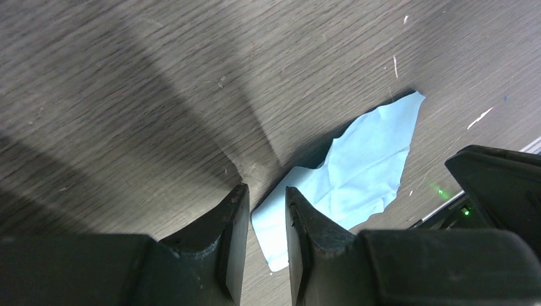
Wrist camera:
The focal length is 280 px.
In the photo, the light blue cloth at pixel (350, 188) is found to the right of the gripper.
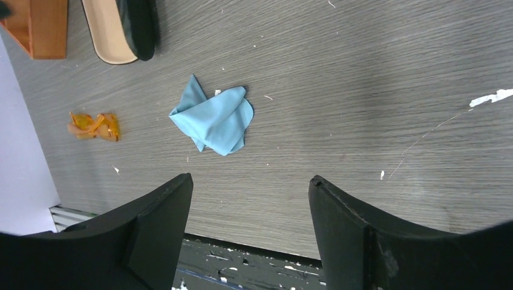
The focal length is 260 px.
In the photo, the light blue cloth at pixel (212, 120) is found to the left of the gripper.
